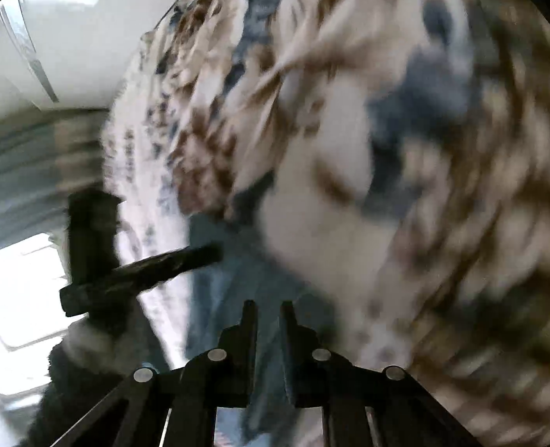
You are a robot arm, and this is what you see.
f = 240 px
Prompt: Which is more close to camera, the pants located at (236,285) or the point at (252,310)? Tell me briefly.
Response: It's the point at (252,310).

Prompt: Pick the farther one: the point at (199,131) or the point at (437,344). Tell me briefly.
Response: I think the point at (199,131).

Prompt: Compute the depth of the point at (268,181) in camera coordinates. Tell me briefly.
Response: Maybe 175 millimeters.

